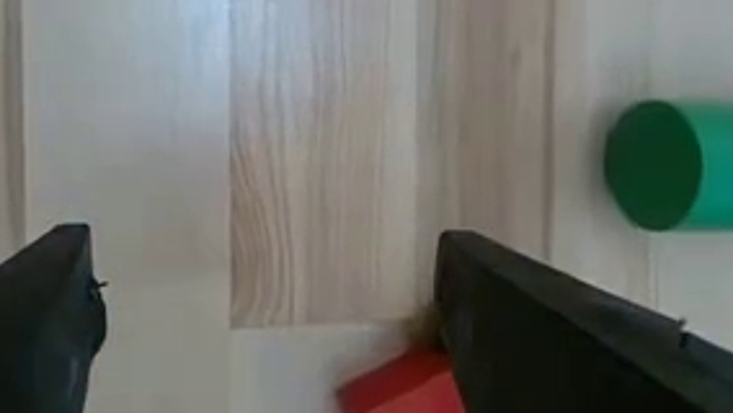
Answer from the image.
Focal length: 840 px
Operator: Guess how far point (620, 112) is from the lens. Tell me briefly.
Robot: Close to 21.6 cm.
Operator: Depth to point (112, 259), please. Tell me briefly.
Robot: 17.3 cm.
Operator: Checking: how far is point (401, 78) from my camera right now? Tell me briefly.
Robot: The camera is 19.3 cm from point (401, 78).
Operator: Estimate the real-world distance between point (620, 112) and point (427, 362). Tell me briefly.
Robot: It's about 7.7 cm.
